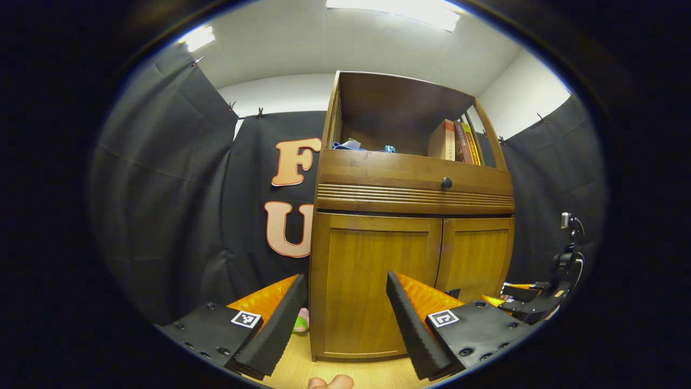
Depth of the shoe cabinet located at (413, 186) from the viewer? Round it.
35 cm
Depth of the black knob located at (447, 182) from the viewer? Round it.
34 cm
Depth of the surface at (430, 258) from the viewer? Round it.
33 cm
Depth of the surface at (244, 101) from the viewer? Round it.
116 cm
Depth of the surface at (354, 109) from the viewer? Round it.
76 cm
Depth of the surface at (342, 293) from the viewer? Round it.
32 cm
